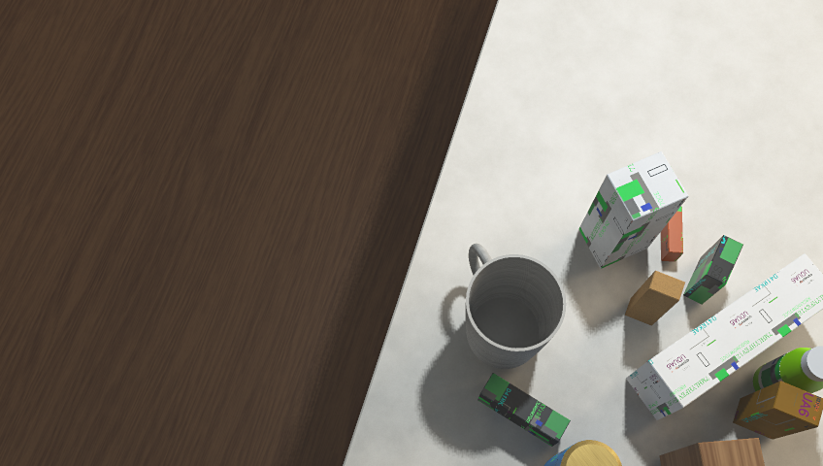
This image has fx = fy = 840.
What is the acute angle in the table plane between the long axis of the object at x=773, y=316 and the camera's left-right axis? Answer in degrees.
About 33 deg
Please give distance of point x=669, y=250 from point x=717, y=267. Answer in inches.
About 2.5 inches
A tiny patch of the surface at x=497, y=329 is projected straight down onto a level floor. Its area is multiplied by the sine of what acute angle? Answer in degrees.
About 90 deg
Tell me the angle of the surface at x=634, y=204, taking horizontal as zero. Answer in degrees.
About 0 deg
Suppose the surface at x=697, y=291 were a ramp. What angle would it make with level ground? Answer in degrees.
About 90 deg
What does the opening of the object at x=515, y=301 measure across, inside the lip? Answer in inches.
About 3.4 inches
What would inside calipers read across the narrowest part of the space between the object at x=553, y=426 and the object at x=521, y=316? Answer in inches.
About 0.4 inches
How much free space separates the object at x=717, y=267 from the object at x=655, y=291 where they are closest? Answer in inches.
About 1.3 inches
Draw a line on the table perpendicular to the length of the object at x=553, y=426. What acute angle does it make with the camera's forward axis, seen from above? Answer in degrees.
About 32 deg
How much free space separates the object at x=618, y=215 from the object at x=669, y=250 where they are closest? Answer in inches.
About 0.5 inches
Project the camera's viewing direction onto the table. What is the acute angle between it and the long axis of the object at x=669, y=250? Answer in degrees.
About 6 deg
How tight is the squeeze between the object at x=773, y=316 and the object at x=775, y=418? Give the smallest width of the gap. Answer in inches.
About 1.1 inches
